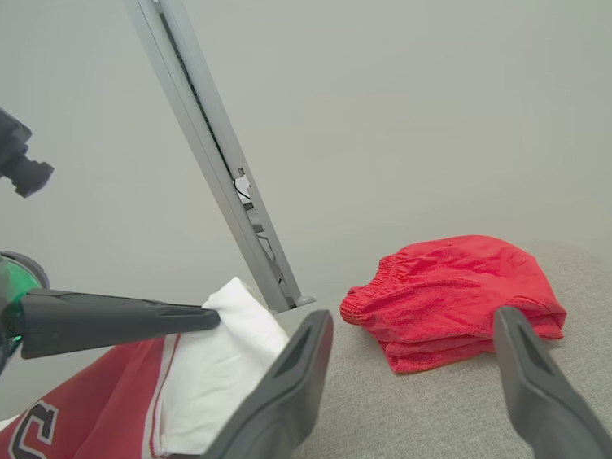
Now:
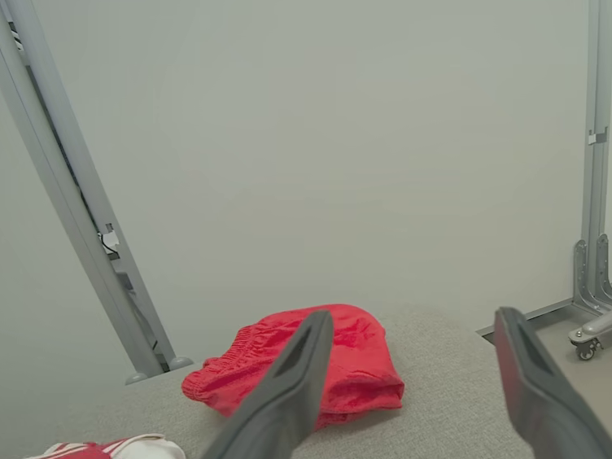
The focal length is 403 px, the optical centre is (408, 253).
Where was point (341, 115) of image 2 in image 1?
[455, 42]
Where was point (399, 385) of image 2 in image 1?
[560, 314]
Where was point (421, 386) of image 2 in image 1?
[577, 318]
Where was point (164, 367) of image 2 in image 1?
[291, 304]
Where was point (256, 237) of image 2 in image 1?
[372, 177]
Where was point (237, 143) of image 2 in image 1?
[352, 81]
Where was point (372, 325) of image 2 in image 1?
[519, 254]
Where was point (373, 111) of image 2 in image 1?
[490, 34]
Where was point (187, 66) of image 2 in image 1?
[302, 2]
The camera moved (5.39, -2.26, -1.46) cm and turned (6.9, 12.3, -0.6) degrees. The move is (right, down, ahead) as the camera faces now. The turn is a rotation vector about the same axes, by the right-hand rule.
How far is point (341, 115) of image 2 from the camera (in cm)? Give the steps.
Same point in image 1: (455, 42)
Lens distortion: small
Corrected for the turn = (455, 42) rotated by (-6.9, -12.3, 0.6) degrees = (370, 101)
Disparity in x = 370 - 341 = 29 px
Pixels from centre = 370 - 408 = -38 px
Depth = (focal length · move right - pixels from centre · move ahead) / disparity = (403 · 5.39 - (-38) · (-1.46)) / 29 = (2172.17 - 55.48) / 29 = 2116.69 / 29 = 73.0 cm
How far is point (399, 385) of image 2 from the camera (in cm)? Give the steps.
Same point in image 1: (560, 314)
Lens distortion: small
Corrected for the turn = (560, 314) rotated by (-6.9, -12.3, 0.6) degrees = (469, 361)
Disparity in x = 469 - 399 = 70 px
Pixels from centre = 469 - 408 = 61 px
Depth = (focal length · move right - pixels from centre · move ahead) / disparity = (403 · 5.39 - 61 · (-1.46)) / 70 = (2172.17 - (-89.06)) / 70 = 2261.23 / 70 = 32.3 cm
